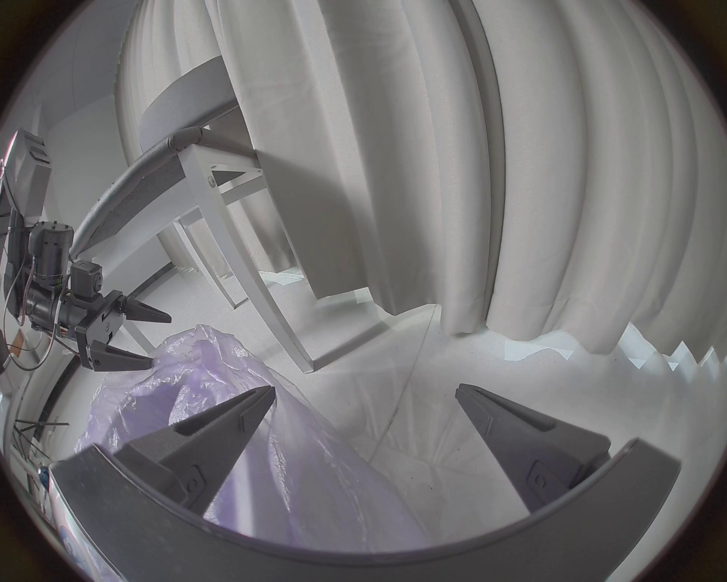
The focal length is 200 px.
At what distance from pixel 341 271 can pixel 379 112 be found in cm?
36.2

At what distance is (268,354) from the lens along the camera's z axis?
43.4cm

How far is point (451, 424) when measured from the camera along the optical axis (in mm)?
244

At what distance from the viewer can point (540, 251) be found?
193mm

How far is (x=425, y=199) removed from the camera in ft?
0.878

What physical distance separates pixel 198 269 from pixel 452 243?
1.772 meters

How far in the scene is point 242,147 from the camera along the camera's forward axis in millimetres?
270

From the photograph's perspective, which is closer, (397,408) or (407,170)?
(407,170)

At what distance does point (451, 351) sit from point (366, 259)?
0.253 m

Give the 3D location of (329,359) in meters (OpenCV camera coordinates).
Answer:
(-0.072, 0.146, 0.405)

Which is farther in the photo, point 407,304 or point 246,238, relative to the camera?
point 246,238

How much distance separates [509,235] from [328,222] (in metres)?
0.352

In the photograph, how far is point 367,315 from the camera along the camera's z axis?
48.9 cm

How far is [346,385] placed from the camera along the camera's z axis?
0.346 meters

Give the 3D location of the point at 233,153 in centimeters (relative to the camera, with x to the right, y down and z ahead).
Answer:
(-21.2, -22.5, 24.1)

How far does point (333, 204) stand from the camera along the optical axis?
1.310ft

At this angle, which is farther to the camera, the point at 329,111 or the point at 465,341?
the point at 465,341

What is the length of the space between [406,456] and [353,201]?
1.420 feet

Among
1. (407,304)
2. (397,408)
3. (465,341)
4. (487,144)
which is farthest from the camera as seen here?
(407,304)

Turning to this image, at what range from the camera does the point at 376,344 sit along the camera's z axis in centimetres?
40.9

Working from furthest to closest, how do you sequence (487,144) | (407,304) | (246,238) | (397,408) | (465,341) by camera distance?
(246,238) → (407,304) → (465,341) → (397,408) → (487,144)

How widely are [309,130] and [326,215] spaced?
181 mm

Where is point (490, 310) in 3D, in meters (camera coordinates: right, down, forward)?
(0.225, 0.033, 0.305)
